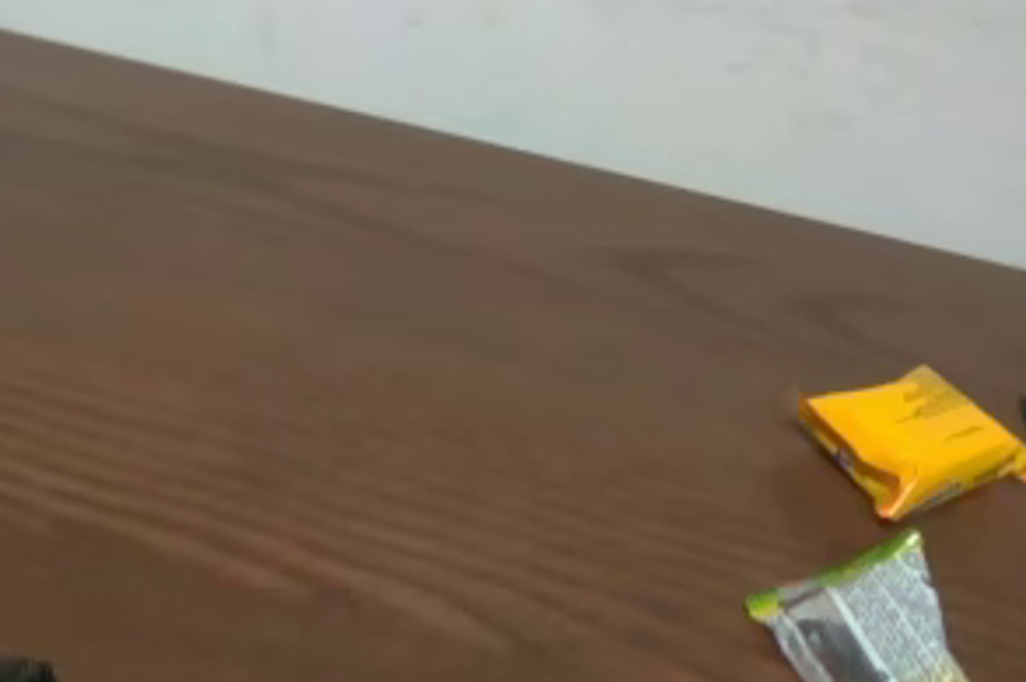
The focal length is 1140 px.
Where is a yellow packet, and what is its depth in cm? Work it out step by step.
Location: (905, 431)
Endpoints: (898, 380), (936, 500)
Size in the image = sqrt((936 - 898)**2 + (500 - 380)**2) = 126 px
Actual size ~ 4.8 cm
Distance = focal length * actual size / size in the image = 1140 * 4.8 / 126 = 43.4 cm
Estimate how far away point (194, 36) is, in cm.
66.2
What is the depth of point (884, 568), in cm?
33.7
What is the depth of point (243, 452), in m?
0.373
